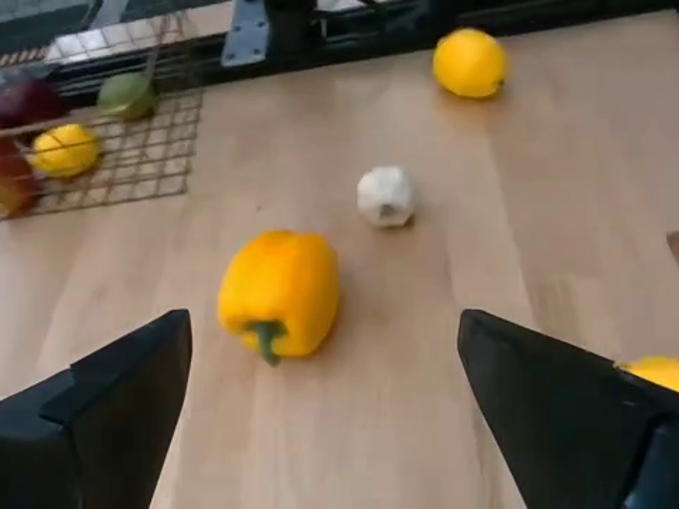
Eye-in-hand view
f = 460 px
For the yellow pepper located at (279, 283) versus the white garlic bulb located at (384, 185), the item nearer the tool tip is the yellow pepper.
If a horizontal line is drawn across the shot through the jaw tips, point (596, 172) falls above it.
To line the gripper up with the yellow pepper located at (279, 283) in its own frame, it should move 14 mm to the left and 52 mm down.
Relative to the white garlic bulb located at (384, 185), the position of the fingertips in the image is lower.
